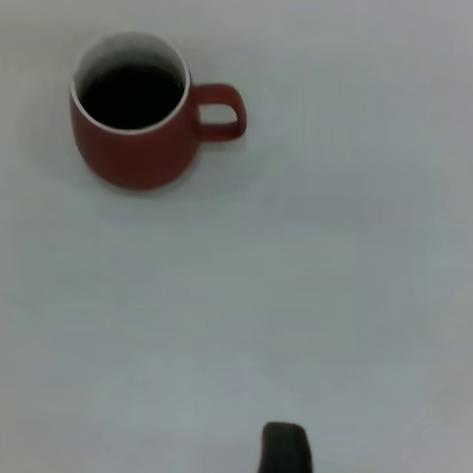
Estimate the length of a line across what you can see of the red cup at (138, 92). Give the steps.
Real size ≈ 10.9 cm
Edges: (103, 37), (187, 166)
Size in pixels = √((187 - 103)² + (166 - 37)²) = 154 px
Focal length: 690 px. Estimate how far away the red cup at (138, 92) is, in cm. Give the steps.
Depth = focal length × real size / size in pixels = 690 × 10.9 / 154 = 48.8 cm
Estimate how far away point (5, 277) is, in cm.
52.0
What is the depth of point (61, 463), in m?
0.48
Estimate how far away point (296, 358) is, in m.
0.51
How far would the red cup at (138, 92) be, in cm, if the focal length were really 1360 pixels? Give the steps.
Depth = focal length × real size / size in pixels = 1360 × 10.9 / 154 = 96.3 cm
